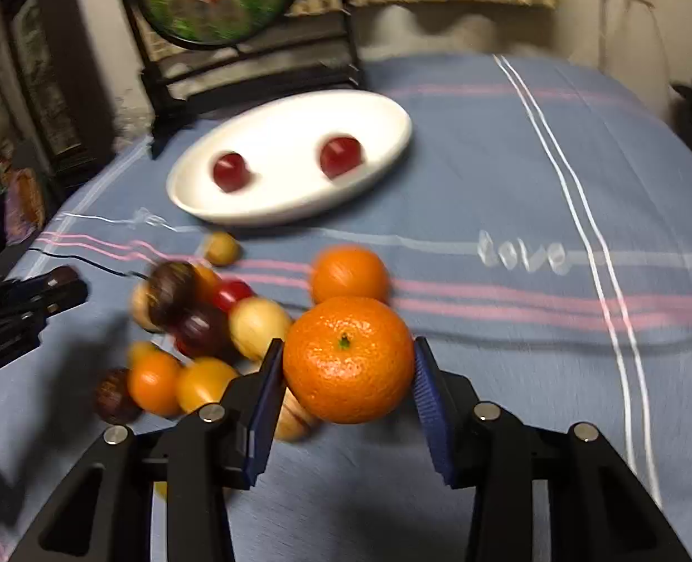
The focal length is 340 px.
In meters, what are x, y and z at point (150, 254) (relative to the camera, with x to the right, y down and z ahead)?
(-0.182, -0.022, 0.282)

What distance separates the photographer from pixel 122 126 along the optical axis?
4.008ft

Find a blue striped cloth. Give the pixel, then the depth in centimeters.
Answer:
(579,231), 20.6 centimeters

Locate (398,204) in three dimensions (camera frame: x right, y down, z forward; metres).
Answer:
(0.042, -0.061, 0.267)

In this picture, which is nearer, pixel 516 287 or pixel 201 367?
pixel 201 367

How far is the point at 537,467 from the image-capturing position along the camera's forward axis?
0.210 feet

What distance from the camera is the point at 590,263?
188 mm

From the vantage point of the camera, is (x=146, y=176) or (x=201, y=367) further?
(x=146, y=176)

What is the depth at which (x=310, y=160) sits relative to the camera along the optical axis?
0.336m

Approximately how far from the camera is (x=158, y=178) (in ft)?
1.300

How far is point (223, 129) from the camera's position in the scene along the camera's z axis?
0.389 m

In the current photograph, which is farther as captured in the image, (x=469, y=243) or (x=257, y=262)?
(x=257, y=262)

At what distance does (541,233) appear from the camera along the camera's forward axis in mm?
215

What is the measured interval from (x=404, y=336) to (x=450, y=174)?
218mm

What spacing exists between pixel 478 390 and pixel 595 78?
54.7 centimetres

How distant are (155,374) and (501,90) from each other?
471 millimetres

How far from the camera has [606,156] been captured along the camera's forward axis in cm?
24.6

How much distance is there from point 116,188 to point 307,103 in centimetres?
30.9
